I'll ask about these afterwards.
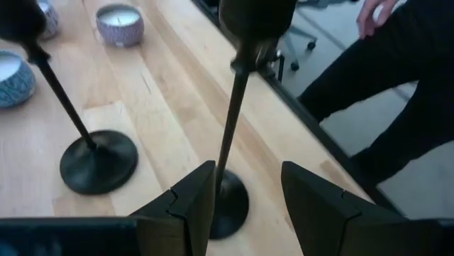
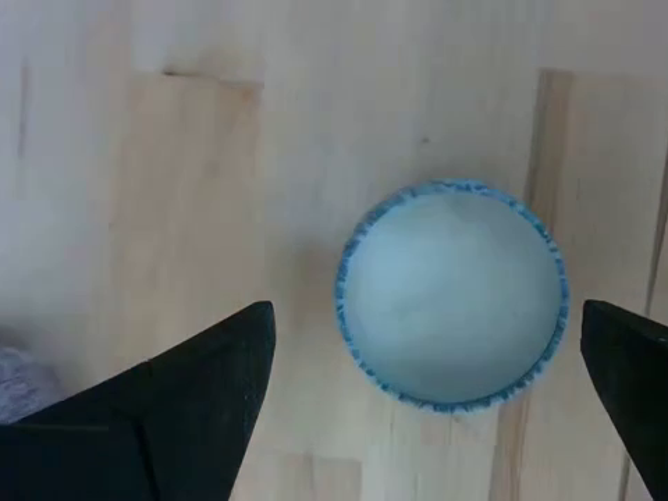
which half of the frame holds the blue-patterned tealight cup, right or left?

right

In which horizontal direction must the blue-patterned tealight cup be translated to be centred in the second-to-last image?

right

